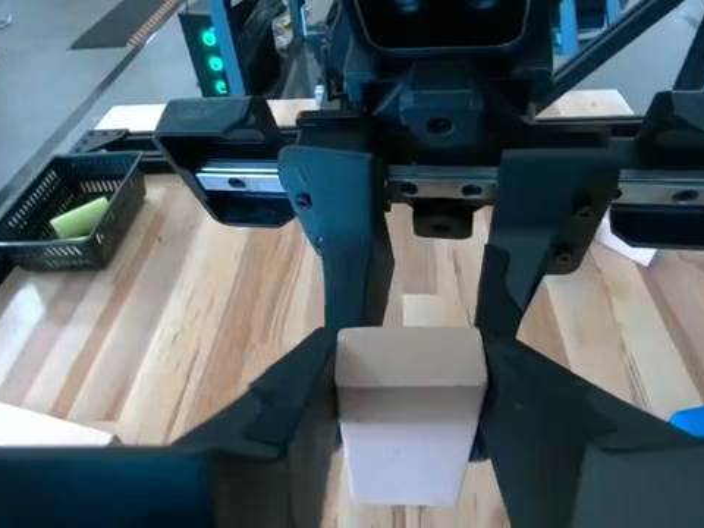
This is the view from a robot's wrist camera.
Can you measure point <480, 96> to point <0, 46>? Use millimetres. About 4316 millimetres, straight-line.
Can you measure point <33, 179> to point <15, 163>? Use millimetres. About 2183 millimetres, straight-line.
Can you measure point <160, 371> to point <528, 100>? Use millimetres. About 357 millimetres, straight-line.
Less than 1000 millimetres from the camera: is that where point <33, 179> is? Yes.
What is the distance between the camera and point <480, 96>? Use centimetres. Roughly 12.9 centimetres.
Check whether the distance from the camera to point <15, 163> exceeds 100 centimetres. Yes.
